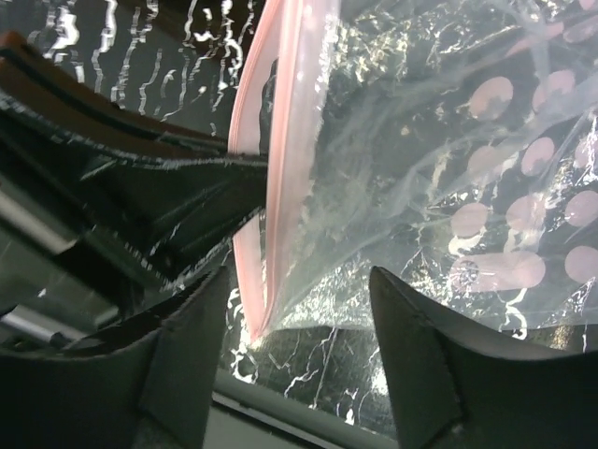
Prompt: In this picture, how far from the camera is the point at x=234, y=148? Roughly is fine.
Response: 161 millimetres

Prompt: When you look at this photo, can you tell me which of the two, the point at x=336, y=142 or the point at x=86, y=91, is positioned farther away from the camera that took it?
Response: the point at x=336, y=142

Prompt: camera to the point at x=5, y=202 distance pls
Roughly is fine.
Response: 103 millimetres

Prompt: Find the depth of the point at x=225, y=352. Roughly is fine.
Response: 354 millimetres

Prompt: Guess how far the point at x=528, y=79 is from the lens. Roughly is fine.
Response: 268 millimetres

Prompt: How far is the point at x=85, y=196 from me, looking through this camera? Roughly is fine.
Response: 124 millimetres

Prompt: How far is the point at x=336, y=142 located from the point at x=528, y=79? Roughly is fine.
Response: 150 millimetres

